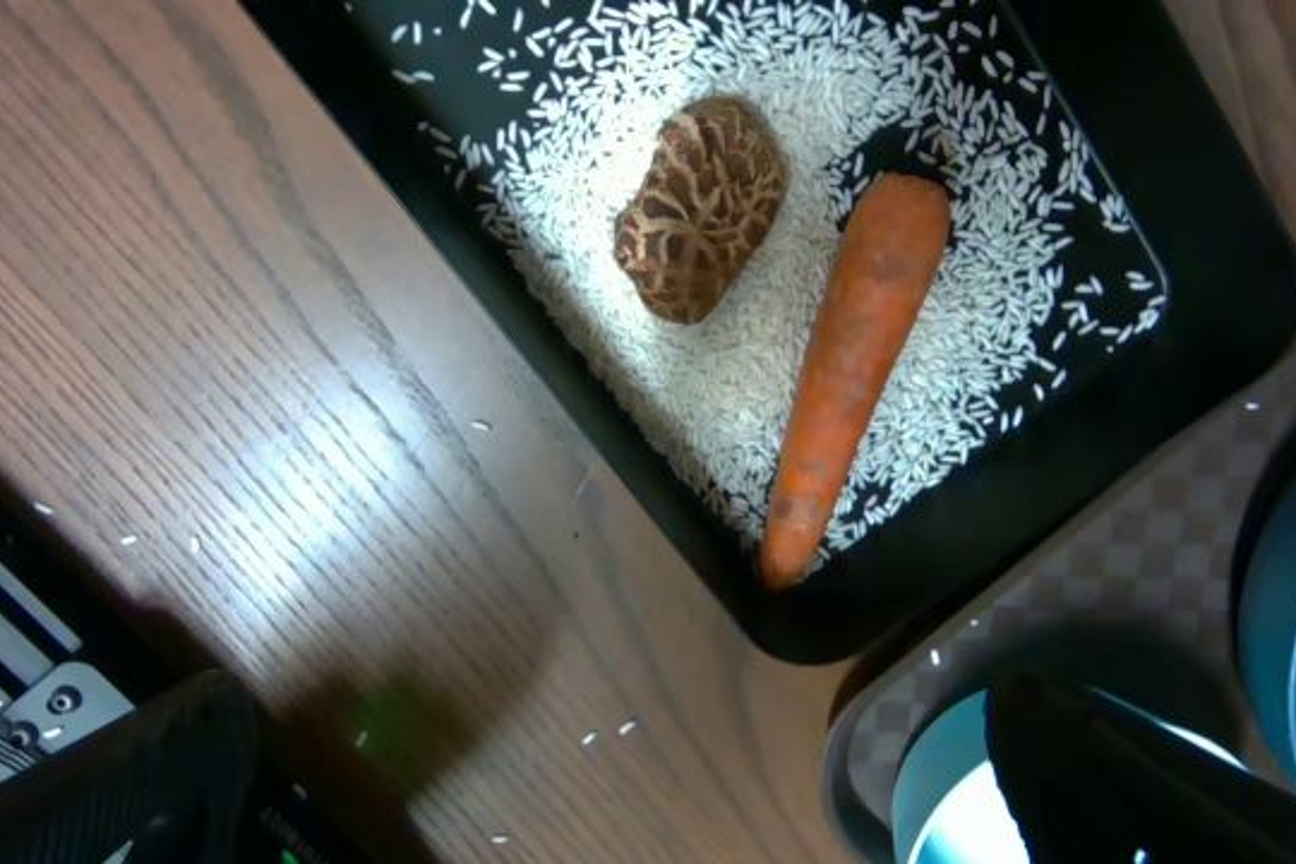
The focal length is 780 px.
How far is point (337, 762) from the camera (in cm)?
28.4
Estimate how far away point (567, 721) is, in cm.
28.3
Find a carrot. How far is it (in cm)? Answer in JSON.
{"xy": [896, 229], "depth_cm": 21.6}
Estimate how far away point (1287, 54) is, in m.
0.238
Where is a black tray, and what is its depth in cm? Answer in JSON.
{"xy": [930, 560], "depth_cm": 24.9}
